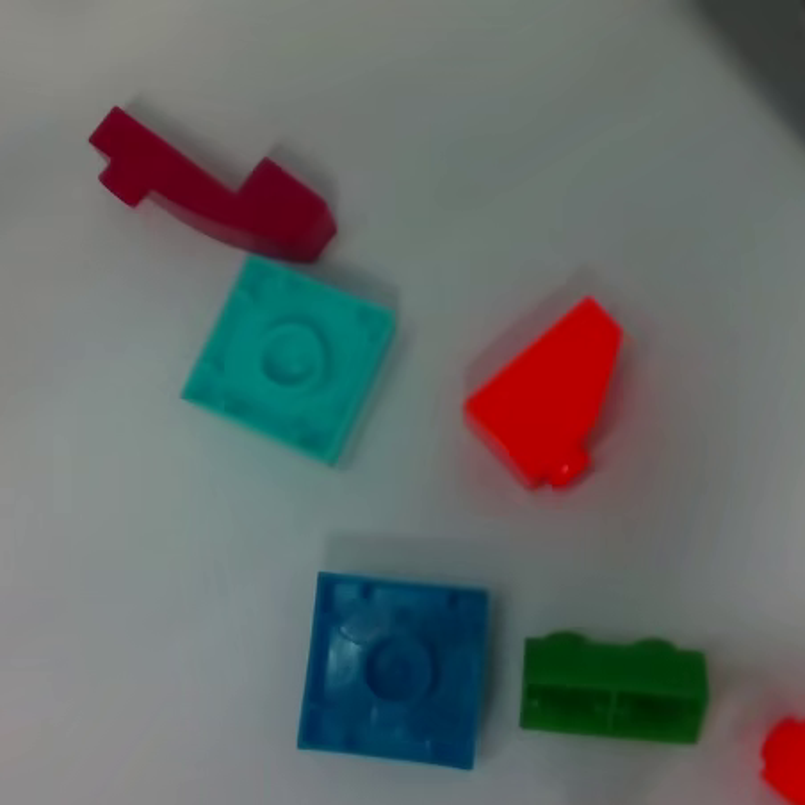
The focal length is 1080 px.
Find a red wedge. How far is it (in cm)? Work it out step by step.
Pixel: (549, 396)
Edges: (502, 460), (623, 339)
Span in pixels = sqrt((623 - 502)**2 + (460 - 339)**2) = 171 px
Real span ~ 3.1 cm
Depth = focal length * real span / span in pixels = 1080 * 3.1 / 171 = 19.6 cm
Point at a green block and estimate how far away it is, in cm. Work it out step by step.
Pixel: (615, 688)
Edges: (523, 677), (708, 695)
Span in pixels = sqrt((708 - 523)**2 + (695 - 677)**2) = 186 px
Real span ~ 3.1 cm
Depth = focal length * real span / span in pixels = 1080 * 3.1 / 186 = 18.0 cm
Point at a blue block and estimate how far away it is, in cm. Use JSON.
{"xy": [396, 670], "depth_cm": 19.4}
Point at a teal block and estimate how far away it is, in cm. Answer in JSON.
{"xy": [291, 357], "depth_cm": 20.7}
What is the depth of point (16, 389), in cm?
22.0
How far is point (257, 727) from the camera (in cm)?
20.3
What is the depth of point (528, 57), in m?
0.227
